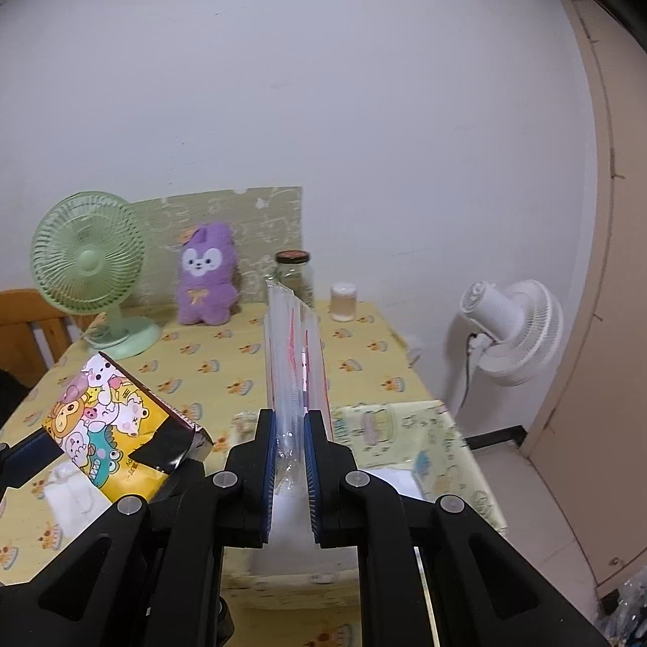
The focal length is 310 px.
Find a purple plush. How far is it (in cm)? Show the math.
Location: (206, 279)
Opposite edges: (179, 273), (234, 273)
Size in pixels = 234 - 179 = 55 px
True size ≈ 12.0 cm
Depth = focal length * true size / size in pixels = 310 * 12.0 / 55 = 67.6 cm
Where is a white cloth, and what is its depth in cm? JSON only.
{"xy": [67, 498], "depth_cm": 21.9}
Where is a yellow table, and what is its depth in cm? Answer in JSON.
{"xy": [216, 369], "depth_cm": 50.9}
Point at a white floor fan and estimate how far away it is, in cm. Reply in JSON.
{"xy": [510, 329], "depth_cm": 60.5}
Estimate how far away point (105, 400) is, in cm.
11.9
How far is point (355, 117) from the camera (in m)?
0.550
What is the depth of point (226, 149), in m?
0.579
